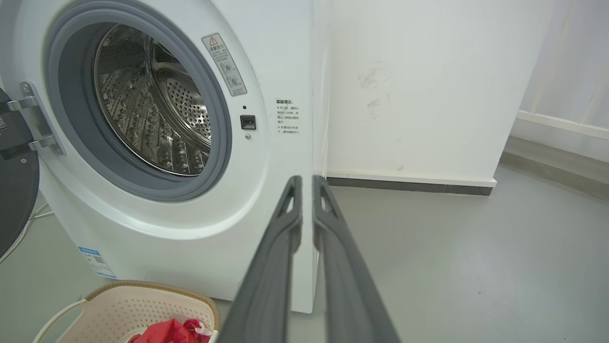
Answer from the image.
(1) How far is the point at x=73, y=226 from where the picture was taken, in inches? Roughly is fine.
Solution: About 21 inches.
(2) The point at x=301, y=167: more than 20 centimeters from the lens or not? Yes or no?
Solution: Yes.
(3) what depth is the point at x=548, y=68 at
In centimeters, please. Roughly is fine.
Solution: About 108 centimeters.
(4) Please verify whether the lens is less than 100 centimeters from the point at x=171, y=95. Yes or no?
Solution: Yes.
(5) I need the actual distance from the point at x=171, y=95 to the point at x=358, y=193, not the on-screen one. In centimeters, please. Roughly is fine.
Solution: About 80 centimeters.
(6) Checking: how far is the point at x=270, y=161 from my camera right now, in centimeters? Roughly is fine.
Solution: About 36 centimeters.
